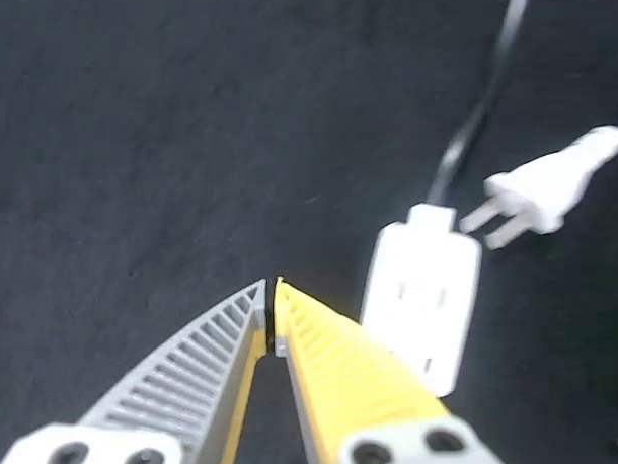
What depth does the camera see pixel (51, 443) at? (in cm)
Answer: About 6.9cm.
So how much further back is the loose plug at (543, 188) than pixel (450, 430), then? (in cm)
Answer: About 6.5cm.
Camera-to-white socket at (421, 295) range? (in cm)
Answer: About 13.6cm.
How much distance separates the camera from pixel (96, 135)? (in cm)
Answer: About 15.3cm.
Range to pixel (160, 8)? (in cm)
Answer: About 14.9cm.
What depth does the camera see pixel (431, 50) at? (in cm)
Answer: About 15.0cm.
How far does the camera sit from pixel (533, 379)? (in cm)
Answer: About 15.9cm.
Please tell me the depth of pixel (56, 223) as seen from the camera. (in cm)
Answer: About 15.6cm.
